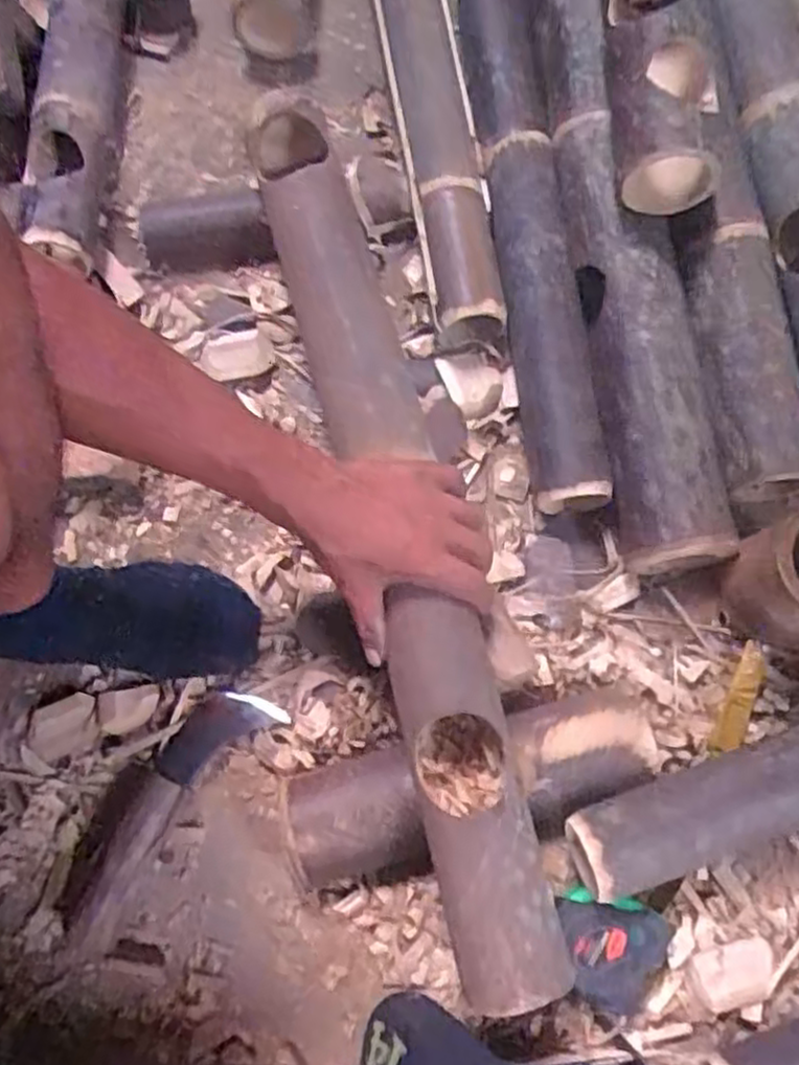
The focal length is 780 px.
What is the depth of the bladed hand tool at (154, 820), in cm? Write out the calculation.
Edges: (269, 701), (67, 955)
Real size across the line of sight ≈ 25.4 cm
Apparent size = √((269 - 67)² + (955 - 701)²) = 325 px
Depth = focal length × real size / apparent size = 780 × 25.4 / 325 = 61.0 cm
